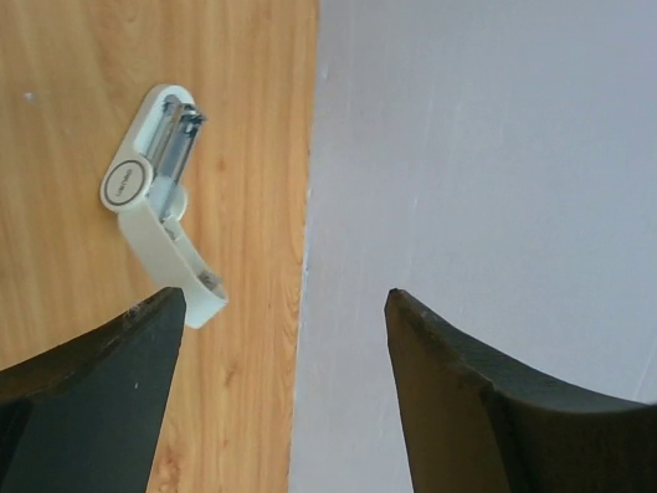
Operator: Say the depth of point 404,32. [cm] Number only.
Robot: 29.6
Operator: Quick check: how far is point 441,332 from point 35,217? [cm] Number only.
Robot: 15.8
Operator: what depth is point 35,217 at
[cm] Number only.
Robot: 17.9
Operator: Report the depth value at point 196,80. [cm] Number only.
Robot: 23.5
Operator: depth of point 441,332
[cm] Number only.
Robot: 10.7
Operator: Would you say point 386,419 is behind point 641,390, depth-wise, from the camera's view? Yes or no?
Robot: yes
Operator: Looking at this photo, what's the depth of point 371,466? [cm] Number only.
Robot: 42.5
